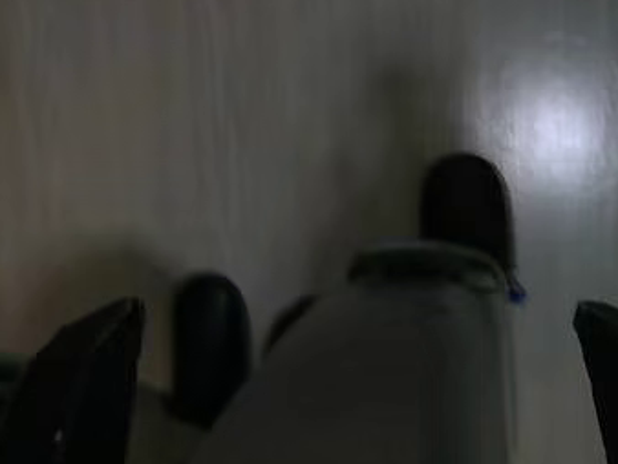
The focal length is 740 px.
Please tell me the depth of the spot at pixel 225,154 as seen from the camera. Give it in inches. Approx. 23.7 inches
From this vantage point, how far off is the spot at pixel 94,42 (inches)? Approx. 24.1 inches
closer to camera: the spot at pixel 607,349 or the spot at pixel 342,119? The spot at pixel 607,349
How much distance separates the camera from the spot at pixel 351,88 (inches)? Approx. 22.8 inches
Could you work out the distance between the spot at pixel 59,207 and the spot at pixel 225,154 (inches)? Approx. 6.1 inches
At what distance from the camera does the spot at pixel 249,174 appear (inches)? Approx. 23.7 inches
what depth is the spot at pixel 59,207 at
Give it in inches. Approx. 24.9 inches
